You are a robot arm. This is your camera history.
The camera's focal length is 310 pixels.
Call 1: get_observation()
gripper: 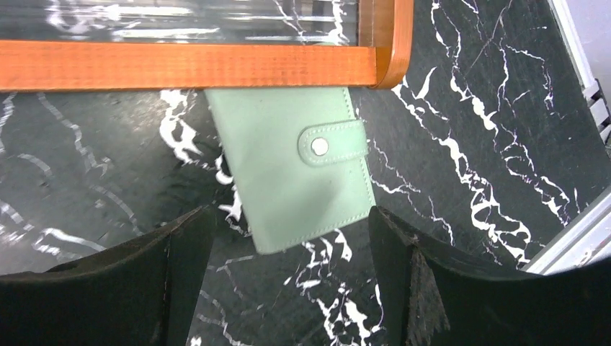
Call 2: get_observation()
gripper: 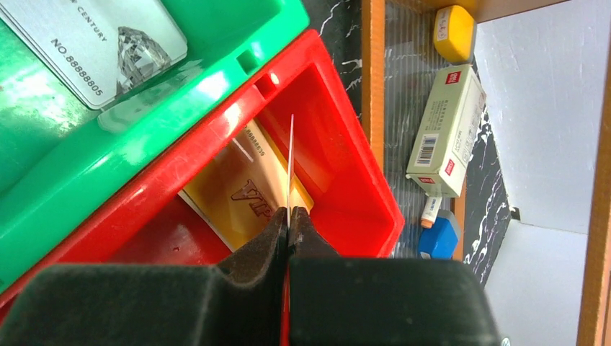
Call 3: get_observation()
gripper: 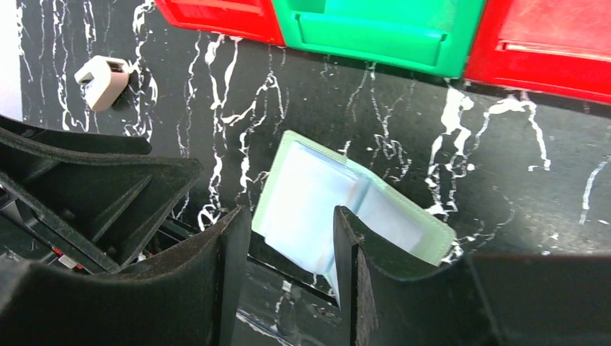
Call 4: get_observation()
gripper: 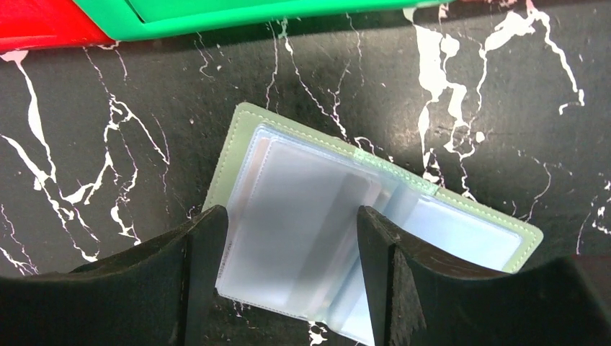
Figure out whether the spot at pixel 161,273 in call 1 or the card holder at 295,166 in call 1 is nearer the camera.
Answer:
The spot at pixel 161,273 in call 1, I think.
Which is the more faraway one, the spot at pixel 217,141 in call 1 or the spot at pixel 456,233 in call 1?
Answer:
The spot at pixel 456,233 in call 1 is deeper.
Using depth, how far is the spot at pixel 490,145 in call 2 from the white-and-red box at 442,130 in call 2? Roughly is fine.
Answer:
That's roughly 10 inches.
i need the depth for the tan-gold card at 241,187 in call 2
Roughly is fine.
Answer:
Depth: 7 inches.
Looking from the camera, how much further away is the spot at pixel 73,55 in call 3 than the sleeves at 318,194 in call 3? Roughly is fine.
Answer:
About 5 inches further away.
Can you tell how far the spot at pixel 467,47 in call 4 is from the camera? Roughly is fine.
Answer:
Roughly 5 inches.
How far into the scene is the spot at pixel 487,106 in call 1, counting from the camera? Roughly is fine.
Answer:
Roughly 9 inches.
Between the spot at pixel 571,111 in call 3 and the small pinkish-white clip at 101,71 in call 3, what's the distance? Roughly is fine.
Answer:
It comes to 16 inches.
